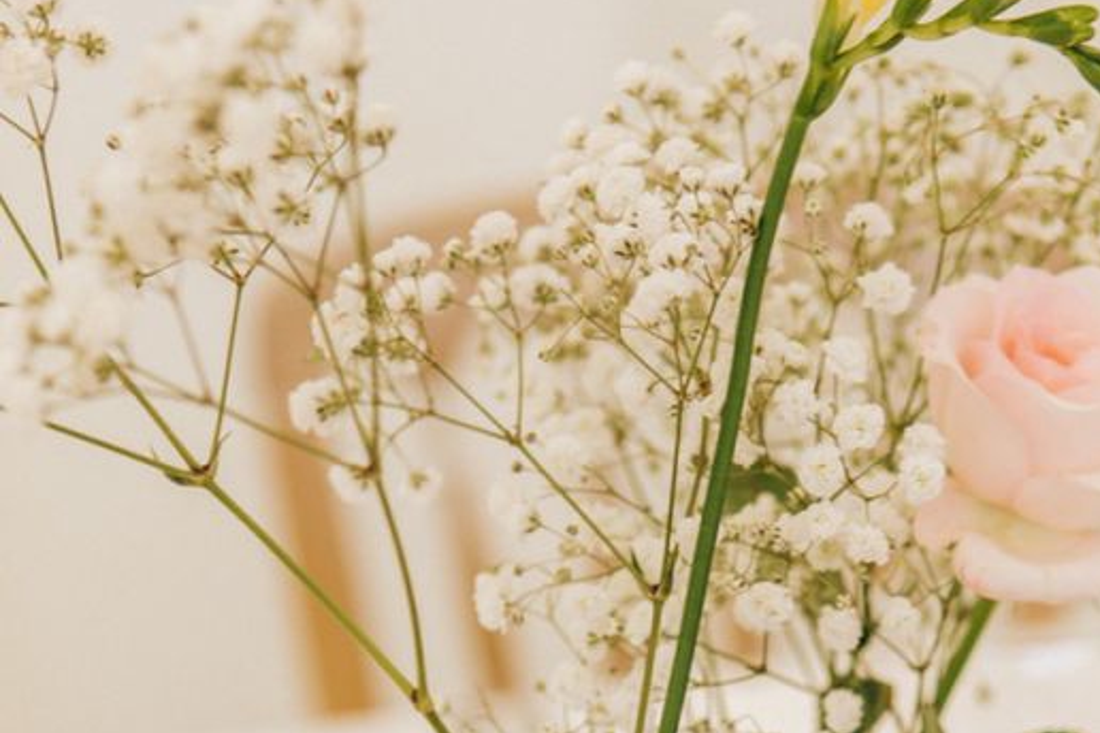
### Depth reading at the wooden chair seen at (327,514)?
The wooden chair seen at (327,514) sits about 147.9 cm away.

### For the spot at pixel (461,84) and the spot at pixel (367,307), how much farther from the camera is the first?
131.5 cm.

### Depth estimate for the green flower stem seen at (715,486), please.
68.3 cm.

